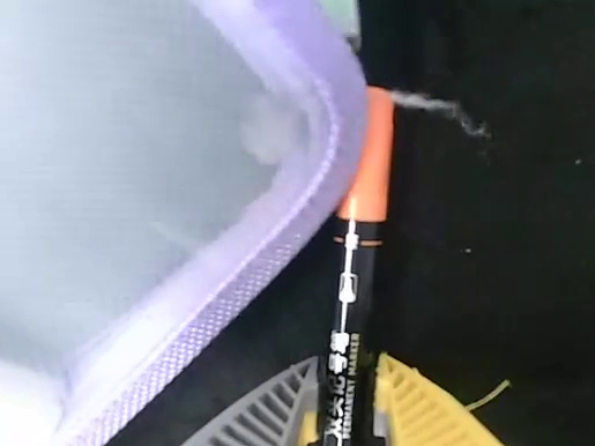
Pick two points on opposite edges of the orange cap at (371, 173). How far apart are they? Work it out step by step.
Actual size ≈ 3.3 cm
Edge pixels: (360, 220), (390, 97)
Apparent size = √((390 − 360)² + (220 − 97)²) = 127 px
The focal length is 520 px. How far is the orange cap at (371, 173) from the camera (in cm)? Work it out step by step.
Distance = focal length × actual size ÷ apparent size = 520 × 3.3 ÷ 127 = 13.5 cm
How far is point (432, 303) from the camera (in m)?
0.153
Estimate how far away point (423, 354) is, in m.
0.157
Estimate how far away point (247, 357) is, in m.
0.176
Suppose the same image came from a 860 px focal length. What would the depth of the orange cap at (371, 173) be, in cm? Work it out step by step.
Distance = focal length × actual size ÷ apparent size = 860 × 3.3 ÷ 127 = 22.3 cm
